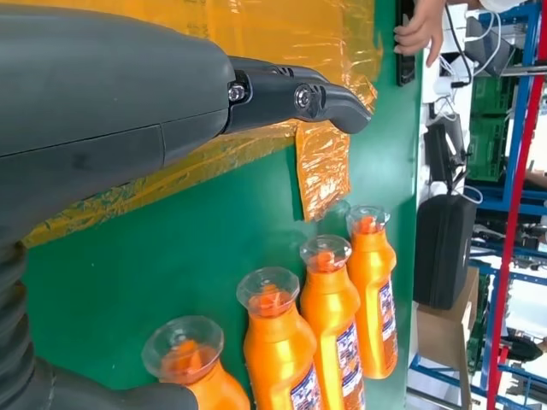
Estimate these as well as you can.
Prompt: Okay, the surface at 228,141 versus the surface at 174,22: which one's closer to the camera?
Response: The surface at 174,22.

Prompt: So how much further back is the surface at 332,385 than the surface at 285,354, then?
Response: 0.094 meters.

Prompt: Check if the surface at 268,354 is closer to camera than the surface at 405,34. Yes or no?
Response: Yes.

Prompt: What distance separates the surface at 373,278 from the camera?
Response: 0.515 meters.

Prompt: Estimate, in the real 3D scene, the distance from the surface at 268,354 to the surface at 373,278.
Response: 0.211 meters.

